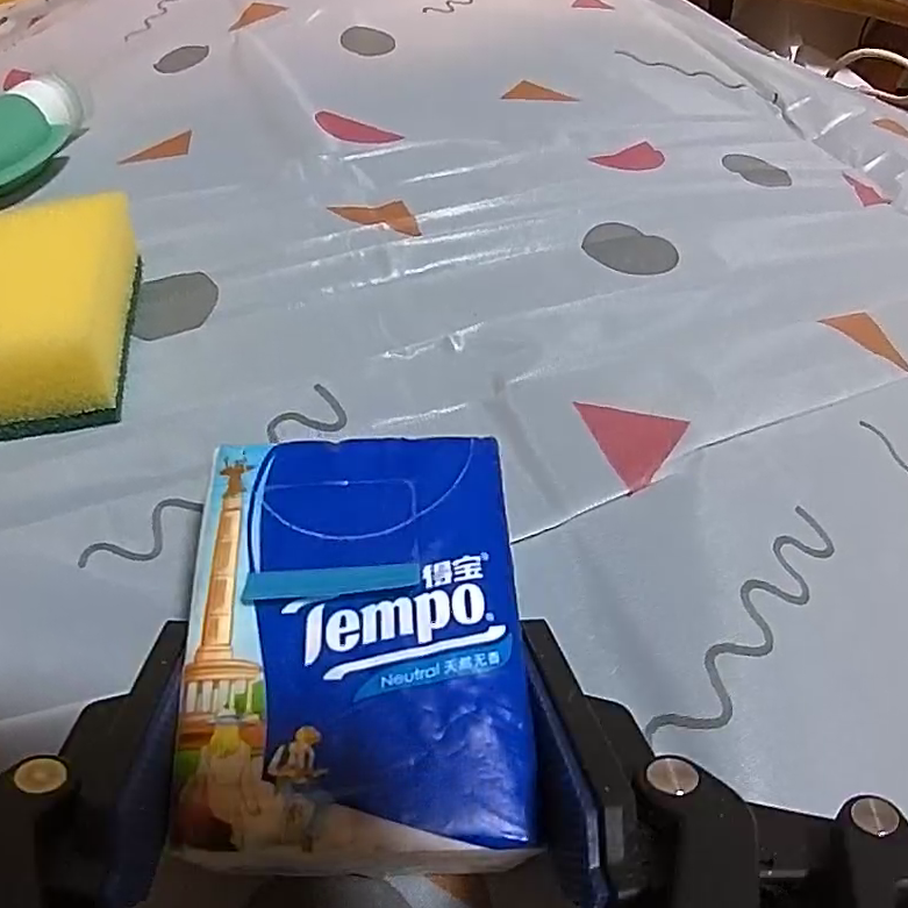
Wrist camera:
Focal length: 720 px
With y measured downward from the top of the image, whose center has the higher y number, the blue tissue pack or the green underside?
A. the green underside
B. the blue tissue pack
B.
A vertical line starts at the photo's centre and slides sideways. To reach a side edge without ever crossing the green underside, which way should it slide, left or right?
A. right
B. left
A.
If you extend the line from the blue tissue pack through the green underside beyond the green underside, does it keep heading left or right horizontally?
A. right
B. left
B.
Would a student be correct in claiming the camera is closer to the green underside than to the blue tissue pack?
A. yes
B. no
B.
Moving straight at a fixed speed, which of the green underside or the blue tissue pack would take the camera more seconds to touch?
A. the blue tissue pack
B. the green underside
B.
